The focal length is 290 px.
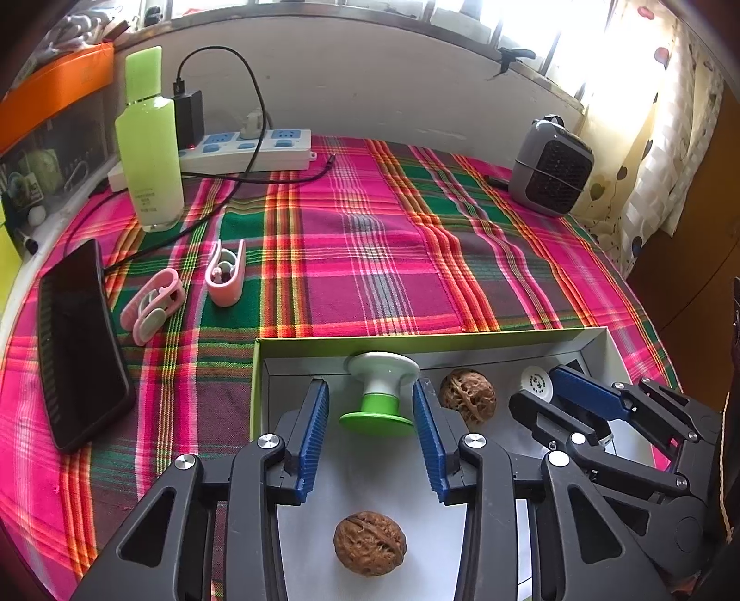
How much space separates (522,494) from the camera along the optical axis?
62mm

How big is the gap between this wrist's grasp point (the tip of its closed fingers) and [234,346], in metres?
0.08

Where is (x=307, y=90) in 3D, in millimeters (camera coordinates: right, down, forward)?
(-100, -355, 341)

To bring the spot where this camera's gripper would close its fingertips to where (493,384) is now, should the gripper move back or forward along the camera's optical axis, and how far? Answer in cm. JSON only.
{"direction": "forward", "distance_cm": 2.8}

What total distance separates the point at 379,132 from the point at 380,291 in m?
0.39

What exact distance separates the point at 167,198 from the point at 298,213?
11.3 cm

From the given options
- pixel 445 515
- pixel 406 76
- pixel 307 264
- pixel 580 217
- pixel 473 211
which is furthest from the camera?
pixel 580 217

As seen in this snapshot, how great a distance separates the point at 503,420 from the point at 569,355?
9.3cm

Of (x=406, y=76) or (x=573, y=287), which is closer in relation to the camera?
(x=573, y=287)

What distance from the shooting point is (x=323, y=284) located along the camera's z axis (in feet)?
0.59

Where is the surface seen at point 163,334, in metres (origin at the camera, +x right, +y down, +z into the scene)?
(-0.123, 0.012, 0.137)

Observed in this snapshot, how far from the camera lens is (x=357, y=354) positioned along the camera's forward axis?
13.1cm

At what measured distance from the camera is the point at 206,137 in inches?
10.01

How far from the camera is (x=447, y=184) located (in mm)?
320

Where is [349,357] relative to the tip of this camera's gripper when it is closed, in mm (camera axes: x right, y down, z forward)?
(-9, -15, 2)

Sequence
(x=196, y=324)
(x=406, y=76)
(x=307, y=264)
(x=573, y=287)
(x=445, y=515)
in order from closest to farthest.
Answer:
1. (x=445, y=515)
2. (x=196, y=324)
3. (x=307, y=264)
4. (x=573, y=287)
5. (x=406, y=76)

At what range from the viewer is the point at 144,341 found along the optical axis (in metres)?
0.12

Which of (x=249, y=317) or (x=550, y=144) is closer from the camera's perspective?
(x=249, y=317)

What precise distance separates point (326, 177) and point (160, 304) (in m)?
0.21

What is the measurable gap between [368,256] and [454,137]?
423 mm

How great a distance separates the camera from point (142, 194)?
6.05 inches

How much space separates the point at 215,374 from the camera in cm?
13.1

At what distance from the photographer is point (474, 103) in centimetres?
39.8

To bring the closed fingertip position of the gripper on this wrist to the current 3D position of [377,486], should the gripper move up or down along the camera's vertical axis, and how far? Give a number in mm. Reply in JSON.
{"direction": "down", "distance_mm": 45}

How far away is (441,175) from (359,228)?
0.19m

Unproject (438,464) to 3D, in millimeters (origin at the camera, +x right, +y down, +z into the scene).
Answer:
(20, 43, 72)
